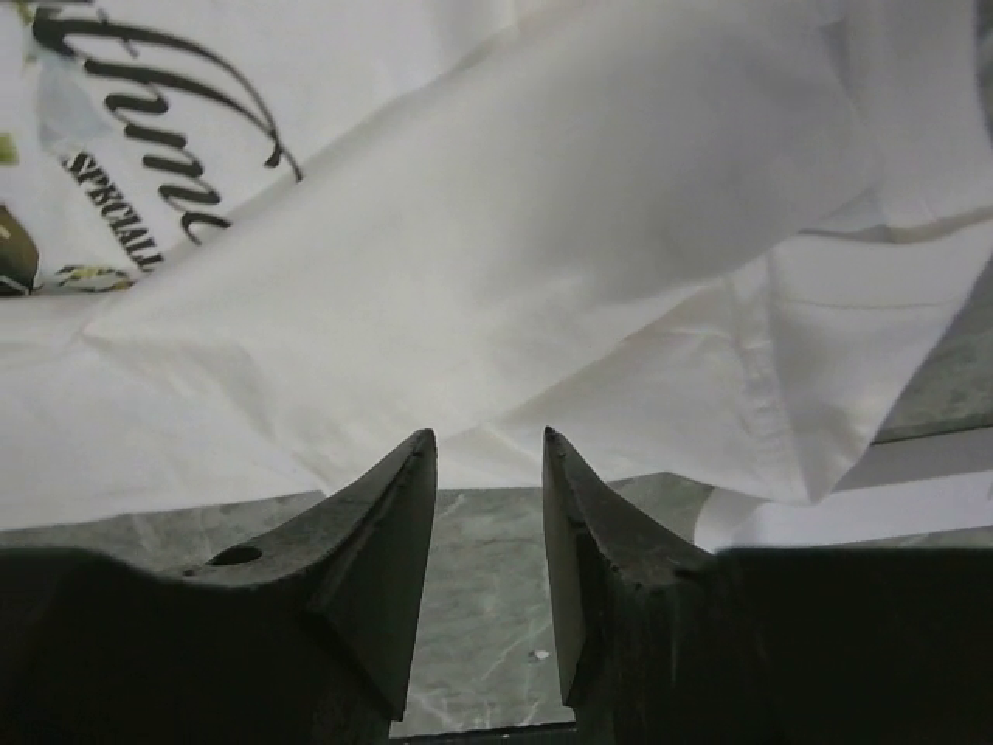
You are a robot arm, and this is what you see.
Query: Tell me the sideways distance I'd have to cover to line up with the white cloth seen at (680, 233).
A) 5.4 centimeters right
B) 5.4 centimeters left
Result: A
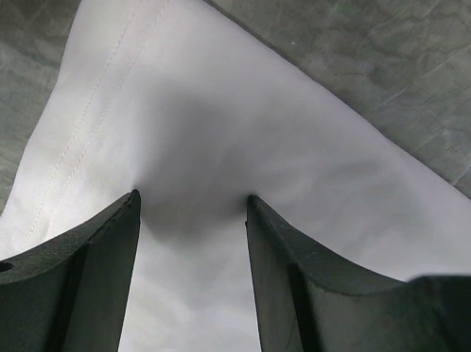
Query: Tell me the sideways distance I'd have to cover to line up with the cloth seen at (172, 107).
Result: 0.7 centimeters left
